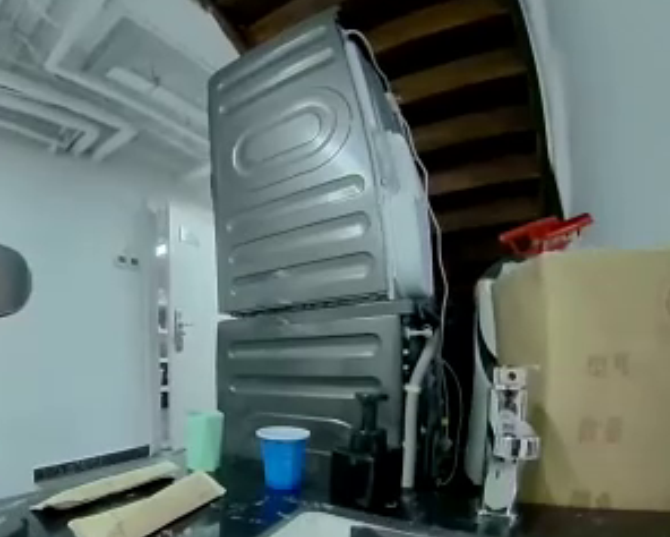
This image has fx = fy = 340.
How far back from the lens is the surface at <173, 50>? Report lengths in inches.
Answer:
~70.2 in
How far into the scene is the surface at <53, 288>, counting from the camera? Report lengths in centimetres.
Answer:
~158.9 cm
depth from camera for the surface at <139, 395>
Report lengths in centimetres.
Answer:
~197.2 cm
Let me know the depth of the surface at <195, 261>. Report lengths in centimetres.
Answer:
~269.1 cm
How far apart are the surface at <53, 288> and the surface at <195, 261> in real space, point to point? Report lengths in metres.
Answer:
~1.227 m
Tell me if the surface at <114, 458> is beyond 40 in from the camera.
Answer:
Yes
